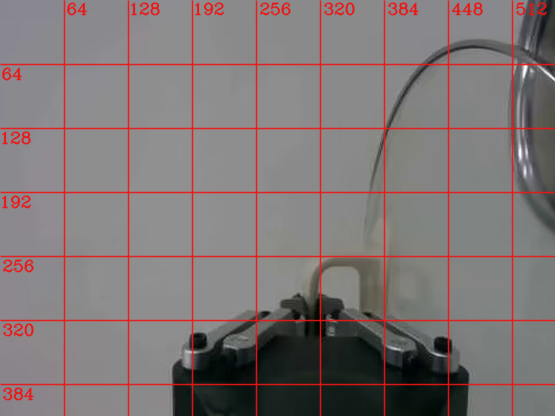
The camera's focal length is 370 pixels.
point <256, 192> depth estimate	48.1cm
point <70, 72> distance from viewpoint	51.3cm
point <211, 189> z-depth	49.0cm
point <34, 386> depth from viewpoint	53.9cm
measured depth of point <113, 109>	50.6cm
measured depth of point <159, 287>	49.9cm
